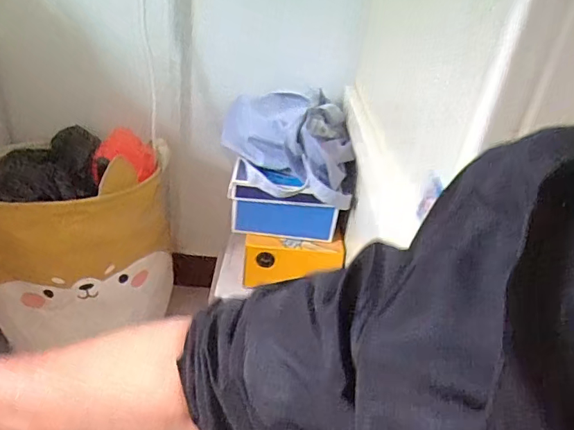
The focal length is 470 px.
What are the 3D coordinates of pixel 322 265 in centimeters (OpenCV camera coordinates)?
(6.3, 8.9, 83.7)

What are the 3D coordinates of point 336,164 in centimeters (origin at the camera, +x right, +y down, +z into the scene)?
(8.4, -8.5, 79.9)

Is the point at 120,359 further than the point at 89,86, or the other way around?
the point at 89,86

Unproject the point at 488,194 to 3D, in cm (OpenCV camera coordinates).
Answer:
(7.9, -0.8, 18.7)

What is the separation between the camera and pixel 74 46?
1.01 m

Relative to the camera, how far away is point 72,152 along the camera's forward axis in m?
0.86

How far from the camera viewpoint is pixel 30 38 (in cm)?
103.8

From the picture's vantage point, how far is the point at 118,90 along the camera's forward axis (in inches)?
41.34

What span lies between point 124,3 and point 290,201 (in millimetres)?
462

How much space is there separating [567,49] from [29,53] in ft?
3.59

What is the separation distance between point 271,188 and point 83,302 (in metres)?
0.38

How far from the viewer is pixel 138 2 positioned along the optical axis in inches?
32.48

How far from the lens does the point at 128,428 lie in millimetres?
334

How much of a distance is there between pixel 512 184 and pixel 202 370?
0.704ft

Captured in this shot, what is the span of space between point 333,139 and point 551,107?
0.51 metres

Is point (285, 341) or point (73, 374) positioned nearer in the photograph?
point (285, 341)

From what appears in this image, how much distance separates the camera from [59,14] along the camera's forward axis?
37.67 inches

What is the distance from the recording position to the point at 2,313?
0.84 m

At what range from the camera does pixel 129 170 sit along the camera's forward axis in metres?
0.81

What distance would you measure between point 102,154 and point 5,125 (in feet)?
0.82

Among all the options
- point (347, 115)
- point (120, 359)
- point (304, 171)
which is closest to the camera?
point (120, 359)

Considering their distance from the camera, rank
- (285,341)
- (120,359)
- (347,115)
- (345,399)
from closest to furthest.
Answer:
(345,399)
(285,341)
(120,359)
(347,115)

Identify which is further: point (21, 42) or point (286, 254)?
point (21, 42)
